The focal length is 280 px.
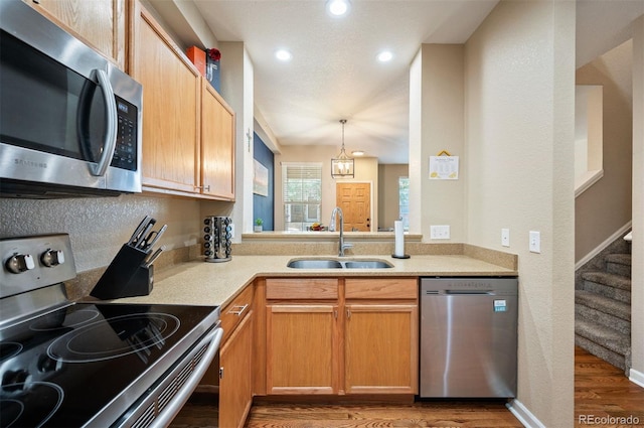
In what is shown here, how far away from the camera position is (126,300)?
1149 mm

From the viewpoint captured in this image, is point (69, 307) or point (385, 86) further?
point (385, 86)

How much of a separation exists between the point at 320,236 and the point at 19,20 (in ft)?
6.41

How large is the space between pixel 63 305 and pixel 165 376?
2.16 feet

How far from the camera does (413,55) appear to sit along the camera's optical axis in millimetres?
2516

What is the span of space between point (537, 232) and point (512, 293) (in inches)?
16.2

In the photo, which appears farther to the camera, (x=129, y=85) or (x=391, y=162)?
(x=391, y=162)

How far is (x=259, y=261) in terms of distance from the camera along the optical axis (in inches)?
81.9

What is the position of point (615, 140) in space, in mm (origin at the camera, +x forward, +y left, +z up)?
(2963, -3081, 772)

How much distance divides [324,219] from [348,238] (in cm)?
424

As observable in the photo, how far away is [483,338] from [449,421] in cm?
52

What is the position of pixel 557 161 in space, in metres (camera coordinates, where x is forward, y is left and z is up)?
(1.44, -1.20, 0.27)

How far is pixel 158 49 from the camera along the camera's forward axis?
1261mm

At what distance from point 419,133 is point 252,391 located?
2.26 meters

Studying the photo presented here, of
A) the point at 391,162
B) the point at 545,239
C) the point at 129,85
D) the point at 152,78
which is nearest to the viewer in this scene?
the point at 129,85

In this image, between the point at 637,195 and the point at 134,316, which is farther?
the point at 637,195

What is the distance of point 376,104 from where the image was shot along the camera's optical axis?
3701 mm

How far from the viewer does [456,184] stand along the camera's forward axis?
2338 millimetres

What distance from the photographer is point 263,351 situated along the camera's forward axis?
5.66ft

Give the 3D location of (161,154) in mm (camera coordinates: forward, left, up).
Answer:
(1288, 733, 271)

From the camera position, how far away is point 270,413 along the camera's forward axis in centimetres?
173

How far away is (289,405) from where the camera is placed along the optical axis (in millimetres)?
1793

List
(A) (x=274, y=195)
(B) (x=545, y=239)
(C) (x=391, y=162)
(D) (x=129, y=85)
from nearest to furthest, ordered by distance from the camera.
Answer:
(D) (x=129, y=85)
(B) (x=545, y=239)
(A) (x=274, y=195)
(C) (x=391, y=162)
